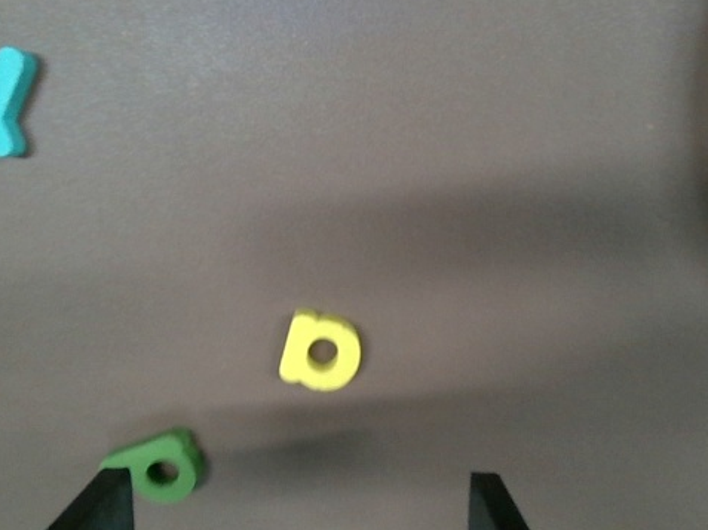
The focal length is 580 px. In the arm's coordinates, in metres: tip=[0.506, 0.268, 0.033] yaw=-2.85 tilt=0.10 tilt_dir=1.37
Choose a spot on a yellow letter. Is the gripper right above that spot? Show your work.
Yellow letter: at (302, 370)
Where the gripper would land: (317, 424)
Error right in the image ≈ -0.004 m
Error up in the image ≈ 0.022 m
Image right, in the arm's axes = (cos(yaw), sin(yaw)) = (cos(-2.85), sin(-2.85)) = (-0.958, -0.287)
Image up, in the arm's axes = (-sin(yaw), cos(yaw)) = (0.287, -0.958)
Move = error right · image right + error up · image up = -0.004 · (-0.958, -0.287) + 0.022 · (0.287, -0.958) = (0.010, -0.020) m
New position = tip + move = (0.506, 0.268) + (0.010, -0.020) = (0.516, 0.248) m
Distance to move = √(0.010² + (-0.020)²) = 0.022 m
Lined up (within 0.02 m)? 0.022 ≥ 0.02, so no
